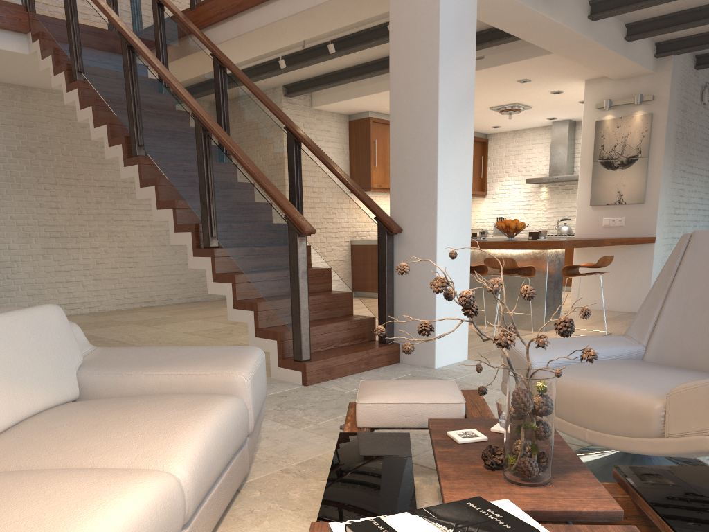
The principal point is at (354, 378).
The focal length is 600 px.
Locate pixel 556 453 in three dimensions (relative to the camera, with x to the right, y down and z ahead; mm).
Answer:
(575, 213, 1720)

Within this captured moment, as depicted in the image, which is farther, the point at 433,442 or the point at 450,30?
the point at 450,30

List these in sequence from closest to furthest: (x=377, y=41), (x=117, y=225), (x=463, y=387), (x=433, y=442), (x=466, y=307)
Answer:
1. (x=466, y=307)
2. (x=433, y=442)
3. (x=463, y=387)
4. (x=377, y=41)
5. (x=117, y=225)

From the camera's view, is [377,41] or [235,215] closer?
[235,215]

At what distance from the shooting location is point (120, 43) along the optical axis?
16.6ft

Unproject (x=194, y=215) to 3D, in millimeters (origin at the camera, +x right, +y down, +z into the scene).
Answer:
(-1321, -1347, 4974)

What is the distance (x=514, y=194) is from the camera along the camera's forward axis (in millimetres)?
11268

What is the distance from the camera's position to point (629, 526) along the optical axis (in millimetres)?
1287

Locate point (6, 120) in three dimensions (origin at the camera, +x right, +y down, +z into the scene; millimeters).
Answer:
(-4248, -3145, 7371)

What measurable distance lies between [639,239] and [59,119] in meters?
7.32

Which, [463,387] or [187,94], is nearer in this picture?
[463,387]

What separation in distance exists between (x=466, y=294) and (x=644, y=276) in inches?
273

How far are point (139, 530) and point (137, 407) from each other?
802 mm

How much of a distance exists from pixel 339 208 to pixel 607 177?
4267mm

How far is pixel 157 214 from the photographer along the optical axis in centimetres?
505

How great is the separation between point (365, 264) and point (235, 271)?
103 cm

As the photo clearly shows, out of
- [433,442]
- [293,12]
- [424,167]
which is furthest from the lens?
[293,12]

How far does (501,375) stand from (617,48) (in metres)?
4.07

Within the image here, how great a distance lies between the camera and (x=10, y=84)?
7.34 meters

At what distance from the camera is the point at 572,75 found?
23.7ft

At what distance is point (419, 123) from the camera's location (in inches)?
169

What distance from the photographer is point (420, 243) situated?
4480mm

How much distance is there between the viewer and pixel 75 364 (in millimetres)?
2428
